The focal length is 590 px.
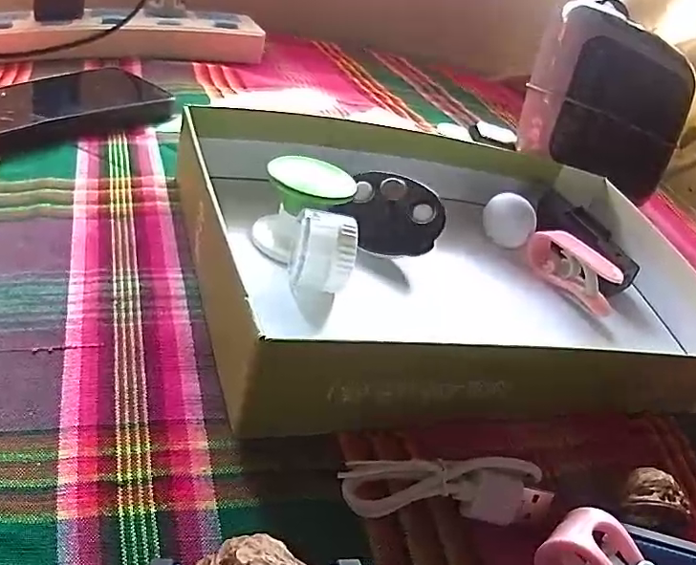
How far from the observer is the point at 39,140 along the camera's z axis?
249mm

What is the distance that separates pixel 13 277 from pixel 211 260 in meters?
0.070

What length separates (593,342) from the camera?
24.1cm

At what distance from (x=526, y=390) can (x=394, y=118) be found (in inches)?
10.81

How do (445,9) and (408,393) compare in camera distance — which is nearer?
(408,393)

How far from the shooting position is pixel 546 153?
37.3cm

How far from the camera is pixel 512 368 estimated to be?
15.9 centimetres

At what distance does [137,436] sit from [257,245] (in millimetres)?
96

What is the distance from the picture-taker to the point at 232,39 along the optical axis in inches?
16.13

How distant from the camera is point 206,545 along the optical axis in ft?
0.399

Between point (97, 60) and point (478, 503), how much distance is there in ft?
1.247

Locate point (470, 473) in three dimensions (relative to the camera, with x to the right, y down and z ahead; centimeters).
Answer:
(3.4, 4.9, 14.8)

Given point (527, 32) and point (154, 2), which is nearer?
point (154, 2)

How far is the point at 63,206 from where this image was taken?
0.214m

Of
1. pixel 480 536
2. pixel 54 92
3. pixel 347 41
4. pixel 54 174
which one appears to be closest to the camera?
pixel 480 536

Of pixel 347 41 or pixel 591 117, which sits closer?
pixel 591 117

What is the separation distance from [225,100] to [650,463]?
0.291m

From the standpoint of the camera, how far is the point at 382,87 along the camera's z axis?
0.466 m

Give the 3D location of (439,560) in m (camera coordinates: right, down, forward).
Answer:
(0.025, 0.069, 0.137)

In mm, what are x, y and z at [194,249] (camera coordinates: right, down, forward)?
(-52, -13, 199)

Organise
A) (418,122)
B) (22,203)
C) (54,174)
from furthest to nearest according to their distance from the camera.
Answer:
(418,122) > (54,174) > (22,203)

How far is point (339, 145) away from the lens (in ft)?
0.864

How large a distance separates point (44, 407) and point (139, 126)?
19.1cm
